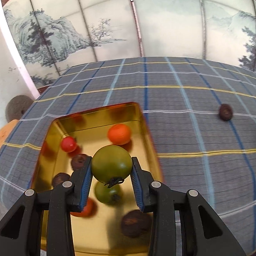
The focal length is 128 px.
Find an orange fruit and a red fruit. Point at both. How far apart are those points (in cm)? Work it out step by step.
Orange fruit: pixel (119, 133), depth ≈ 20.5 cm
Red fruit: pixel (68, 144), depth ≈ 22.3 cm
Difference across the image ≈ 9.3 cm
Depth difference = 22.3 − 20.5 = 1.8 cm
Distance = √(difference across the image² + depth difference²) = √(9.3² + 1.8²) = 9.5 cm
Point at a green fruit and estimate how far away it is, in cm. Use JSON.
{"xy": [111, 166], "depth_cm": 9.2}
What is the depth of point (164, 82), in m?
0.344
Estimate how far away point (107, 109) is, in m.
0.234
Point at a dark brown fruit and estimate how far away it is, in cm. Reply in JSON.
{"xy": [134, 223], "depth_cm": 11.2}
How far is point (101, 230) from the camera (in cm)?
13.1
